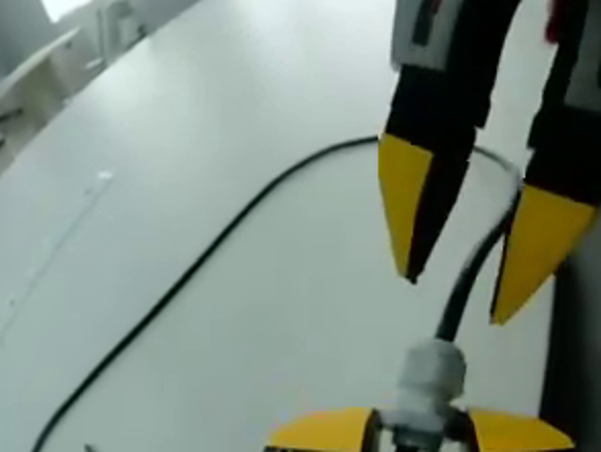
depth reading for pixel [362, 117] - 45.9 centimetres
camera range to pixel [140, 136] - 65.6 centimetres
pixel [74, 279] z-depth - 45.9 centimetres
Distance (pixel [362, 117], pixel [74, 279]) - 38.1 centimetres
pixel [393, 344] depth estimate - 26.7 centimetres
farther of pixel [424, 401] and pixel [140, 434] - pixel [140, 434]
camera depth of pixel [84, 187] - 61.5 centimetres
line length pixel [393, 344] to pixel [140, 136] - 54.9 centimetres
